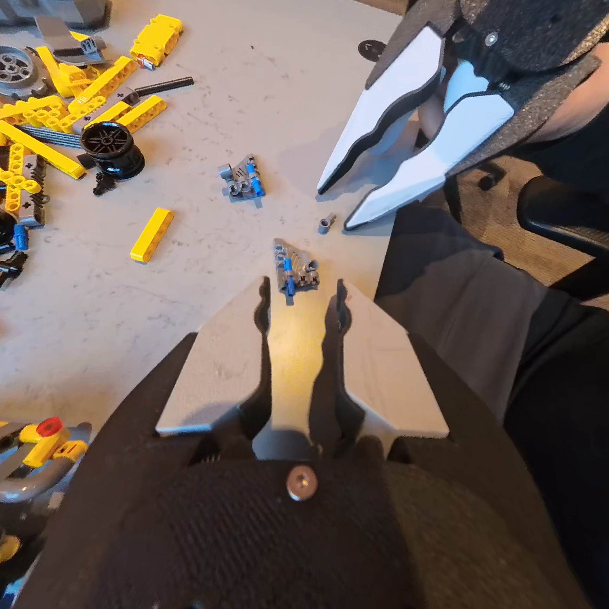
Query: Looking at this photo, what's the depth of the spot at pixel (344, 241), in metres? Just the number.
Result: 0.184
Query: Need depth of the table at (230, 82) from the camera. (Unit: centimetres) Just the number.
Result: 22.4
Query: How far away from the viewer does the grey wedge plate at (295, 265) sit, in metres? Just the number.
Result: 0.172
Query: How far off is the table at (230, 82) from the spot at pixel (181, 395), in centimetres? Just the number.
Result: 26.9
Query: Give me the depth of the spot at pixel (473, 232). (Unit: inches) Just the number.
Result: 41.3
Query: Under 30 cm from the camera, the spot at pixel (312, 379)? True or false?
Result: True.
